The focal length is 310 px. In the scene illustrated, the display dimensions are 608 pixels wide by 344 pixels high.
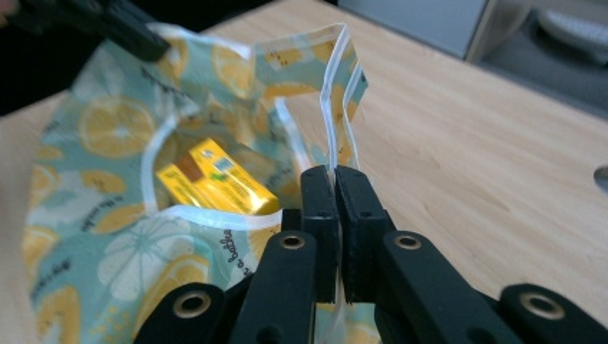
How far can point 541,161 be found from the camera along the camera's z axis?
314 mm

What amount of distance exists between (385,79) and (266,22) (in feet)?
0.799

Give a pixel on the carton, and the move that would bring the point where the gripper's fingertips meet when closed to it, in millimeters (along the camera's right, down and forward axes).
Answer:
[217,178], offset (-58, -3, 64)

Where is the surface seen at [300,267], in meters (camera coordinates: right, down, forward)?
(-0.001, 0.019, 0.061)

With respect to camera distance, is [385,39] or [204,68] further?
[385,39]

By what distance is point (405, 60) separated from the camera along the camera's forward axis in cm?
43.6

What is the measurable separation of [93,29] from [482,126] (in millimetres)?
369

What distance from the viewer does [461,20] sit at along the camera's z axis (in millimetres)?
1236

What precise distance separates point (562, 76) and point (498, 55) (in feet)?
0.896

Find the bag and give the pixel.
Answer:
(108,129)

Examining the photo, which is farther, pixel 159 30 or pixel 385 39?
pixel 385 39

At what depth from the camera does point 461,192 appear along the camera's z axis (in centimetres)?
29.4

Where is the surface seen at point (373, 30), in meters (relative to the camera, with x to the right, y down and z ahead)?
(0.111, -0.223, 0.492)

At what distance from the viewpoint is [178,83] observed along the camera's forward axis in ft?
0.751

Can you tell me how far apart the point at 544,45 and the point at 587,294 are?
173.2cm

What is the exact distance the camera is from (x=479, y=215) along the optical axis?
278 mm

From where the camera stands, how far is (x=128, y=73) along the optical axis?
0.230 meters

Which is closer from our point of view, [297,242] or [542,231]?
[297,242]

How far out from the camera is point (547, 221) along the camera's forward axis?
0.890ft
